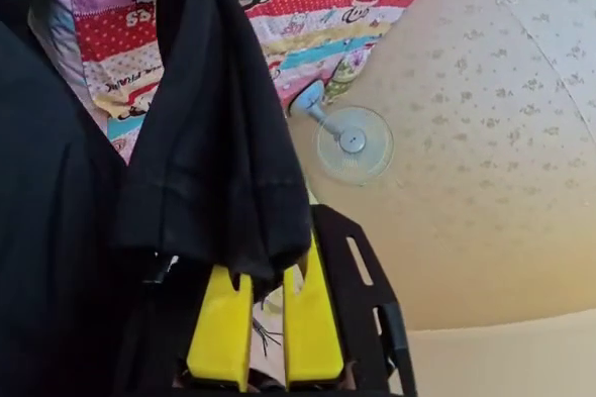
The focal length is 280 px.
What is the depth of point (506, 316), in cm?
181.5
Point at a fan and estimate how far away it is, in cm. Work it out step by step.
Location: (355, 145)
Endpoints: (316, 147), (373, 112)
Span in pixels = √((373 - 316)² + (147 - 112)²) = 67 px
Physical span ≈ 39.0 cm
Depth = focal length · physical span / span in pixels = 280 · 39.0 / 67 = 163.0 cm
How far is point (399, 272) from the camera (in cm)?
249.8
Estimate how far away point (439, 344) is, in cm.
240.1
